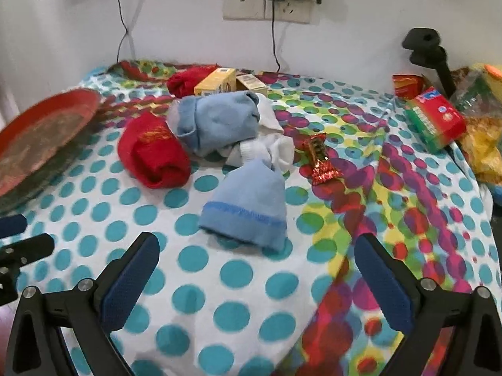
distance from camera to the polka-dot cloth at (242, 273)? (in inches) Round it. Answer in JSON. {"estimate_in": 6}
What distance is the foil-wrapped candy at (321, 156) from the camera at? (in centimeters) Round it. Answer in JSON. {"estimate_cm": 23}
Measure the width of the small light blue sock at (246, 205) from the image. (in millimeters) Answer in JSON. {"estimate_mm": 56}
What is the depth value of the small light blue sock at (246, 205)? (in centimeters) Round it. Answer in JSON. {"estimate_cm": 17}
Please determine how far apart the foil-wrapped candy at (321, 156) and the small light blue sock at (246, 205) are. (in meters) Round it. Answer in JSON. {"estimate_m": 0.10}
